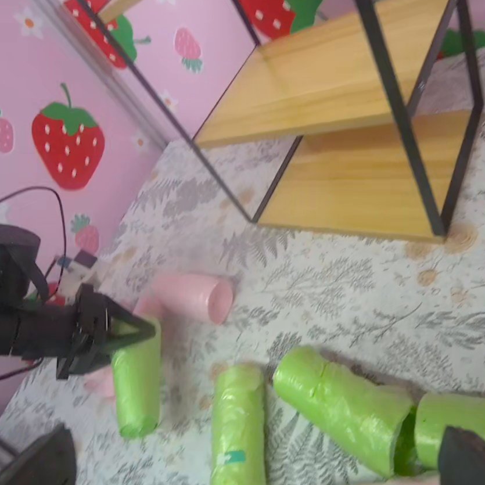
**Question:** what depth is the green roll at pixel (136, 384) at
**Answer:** Approx. 44.4 cm

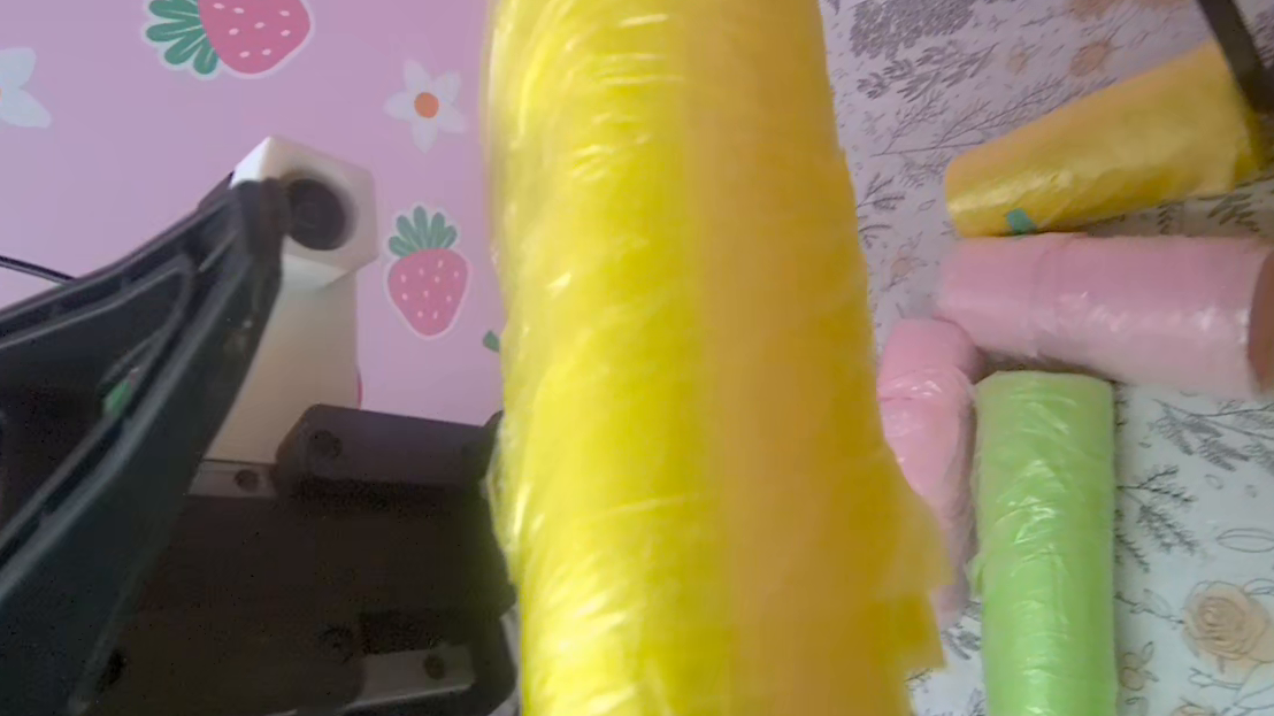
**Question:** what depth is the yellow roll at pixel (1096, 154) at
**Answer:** Approx. 35.5 cm

